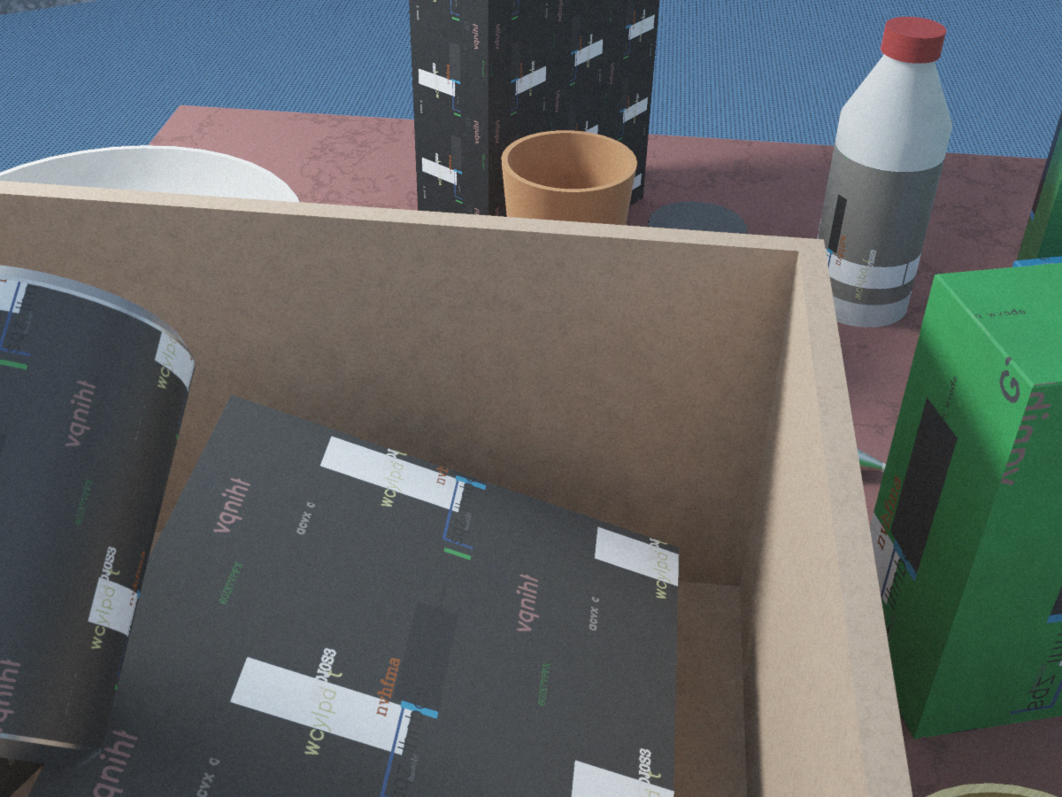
Compute the depth of the bottle at pixel (886, 176) in camera coordinates. [centimetres] Answer: 63.6 cm.
Ranking pixel (934, 191) and pixel (1035, 444) by distance from the camera, which comes out farther? Answer: Pixel (934, 191).
Is pixel (1006, 595) located more distant from the camera compared to pixel (238, 174)? (Y/N) Answer: N.
From where the camera sits, does pixel (500, 143) lie nearer than pixel (645, 762)? (Y/N) Answer: N.
How far does the camera sit from pixel (159, 58) in centimetres? Answer: 252.6 cm.
Determine the distance from pixel (159, 58) to the bottle at pixel (886, 176). [centimetres] Answer: 219.8 cm.
